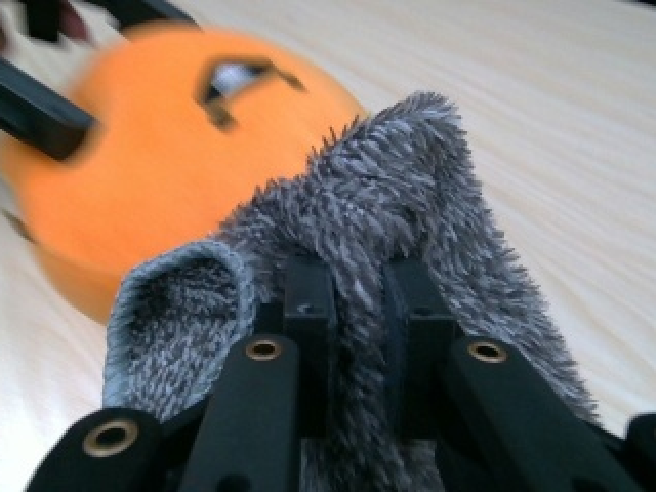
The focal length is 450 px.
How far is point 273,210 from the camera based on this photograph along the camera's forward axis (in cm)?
9.8

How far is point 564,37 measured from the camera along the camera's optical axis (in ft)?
1.22

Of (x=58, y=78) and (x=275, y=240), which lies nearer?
(x=275, y=240)

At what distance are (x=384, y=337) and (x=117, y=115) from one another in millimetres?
116

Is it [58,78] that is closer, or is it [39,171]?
[39,171]

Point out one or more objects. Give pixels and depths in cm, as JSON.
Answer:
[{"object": "cloth", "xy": [384, 195], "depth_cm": 9.5}, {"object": "orange toy", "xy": [158, 144], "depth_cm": 14.0}]

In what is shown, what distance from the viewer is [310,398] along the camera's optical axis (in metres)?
0.07

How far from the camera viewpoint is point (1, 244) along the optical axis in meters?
0.21

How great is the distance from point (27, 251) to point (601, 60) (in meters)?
0.40

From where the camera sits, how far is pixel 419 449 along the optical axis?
8.3 centimetres

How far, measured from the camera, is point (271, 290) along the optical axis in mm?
92

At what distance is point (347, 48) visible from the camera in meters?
0.36

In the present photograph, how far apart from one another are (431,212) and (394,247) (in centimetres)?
1.4

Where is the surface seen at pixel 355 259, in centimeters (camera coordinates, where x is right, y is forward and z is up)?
(0.5, 9.0, -0.3)

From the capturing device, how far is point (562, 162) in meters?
0.26

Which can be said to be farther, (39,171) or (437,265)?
(39,171)

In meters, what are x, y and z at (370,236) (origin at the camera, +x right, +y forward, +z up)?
(0.008, 0.091, 0.002)
